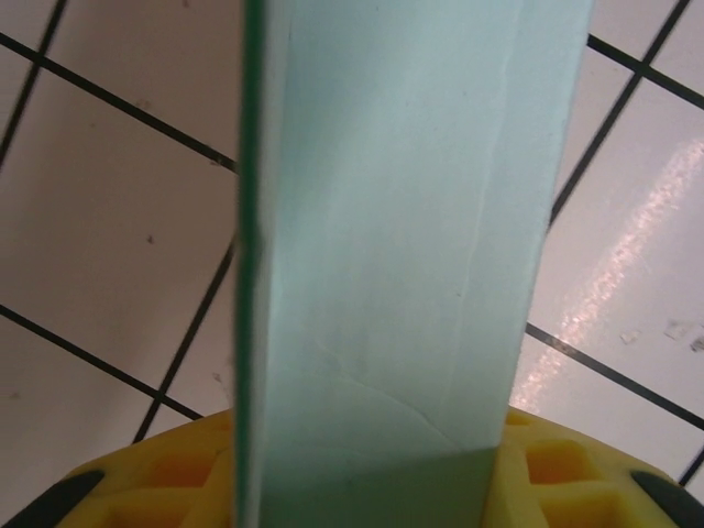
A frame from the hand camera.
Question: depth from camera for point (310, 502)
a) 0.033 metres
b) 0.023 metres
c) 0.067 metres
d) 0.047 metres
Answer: c

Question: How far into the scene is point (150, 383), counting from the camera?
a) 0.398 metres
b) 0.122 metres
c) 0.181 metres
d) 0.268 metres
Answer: c

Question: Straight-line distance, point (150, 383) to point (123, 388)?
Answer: 0.012 metres

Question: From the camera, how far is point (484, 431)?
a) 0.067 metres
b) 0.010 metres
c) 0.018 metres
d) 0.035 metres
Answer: a

